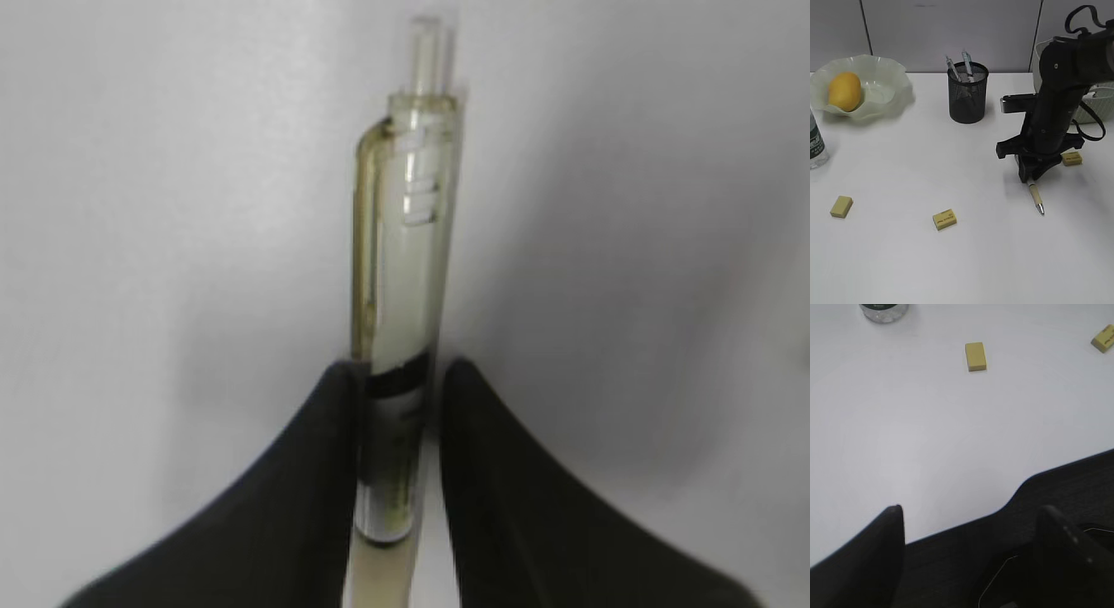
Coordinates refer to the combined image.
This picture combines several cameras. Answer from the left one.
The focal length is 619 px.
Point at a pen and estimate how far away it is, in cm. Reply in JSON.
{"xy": [407, 291], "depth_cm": 10.1}
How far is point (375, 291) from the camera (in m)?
0.102
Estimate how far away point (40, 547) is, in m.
0.137
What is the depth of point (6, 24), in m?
0.096
